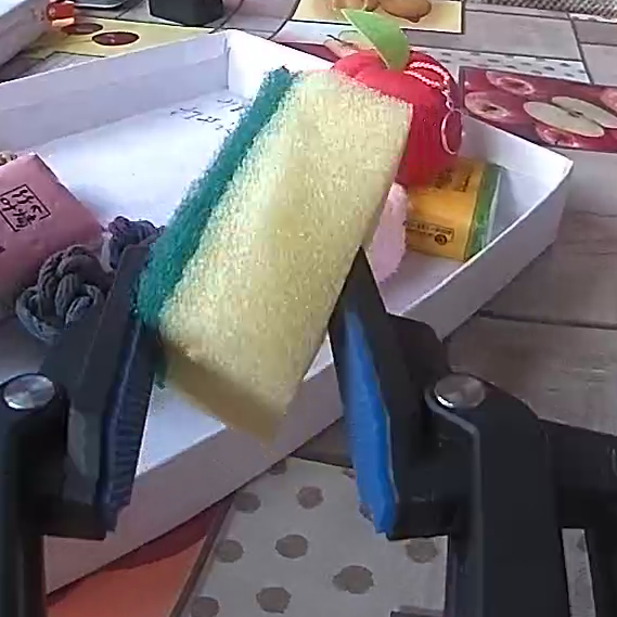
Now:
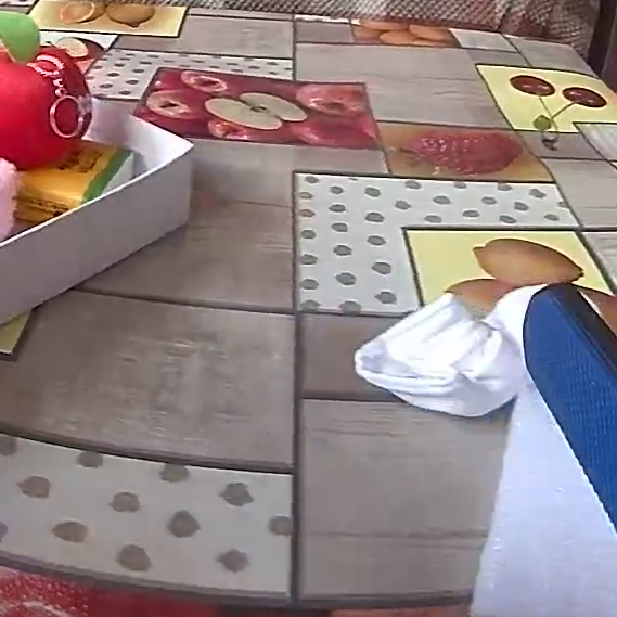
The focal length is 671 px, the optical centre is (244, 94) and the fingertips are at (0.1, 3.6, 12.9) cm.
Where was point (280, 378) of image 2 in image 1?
out of view
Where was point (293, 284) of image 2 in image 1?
out of view
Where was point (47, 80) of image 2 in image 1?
[435, 92]
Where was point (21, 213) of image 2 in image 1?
[408, 238]
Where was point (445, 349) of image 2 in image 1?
out of view
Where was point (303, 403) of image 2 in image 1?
out of view
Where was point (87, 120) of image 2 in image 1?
[461, 133]
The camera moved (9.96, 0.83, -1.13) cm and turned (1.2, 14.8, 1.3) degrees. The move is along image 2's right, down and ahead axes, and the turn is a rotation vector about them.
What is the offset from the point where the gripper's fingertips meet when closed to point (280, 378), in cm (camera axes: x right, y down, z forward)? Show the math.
Match in image 1: out of view, so can't triangulate
Depth by eye ~ 23.1 cm
Right of the camera ~ 1.3 cm
Down from the camera ~ 10.5 cm
From the fingertips = (right, down, depth) - fingertips = (1.3, 10.5, 23.1) - (0.1, 3.6, 12.9) = (1.2, 6.9, 10.2) cm
Between the fingers? no
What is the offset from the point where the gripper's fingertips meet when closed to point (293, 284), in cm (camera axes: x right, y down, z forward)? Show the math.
Match in image 1: out of view, so can't triangulate
Depth by eye ~ 28.7 cm
Right of the camera ~ 2.2 cm
Down from the camera ~ 8.4 cm
From the fingertips = (right, down, depth) - fingertips = (2.2, 8.4, 28.7) - (0.1, 3.6, 12.9) = (2.1, 4.8, 15.8) cm
Between the fingers? no
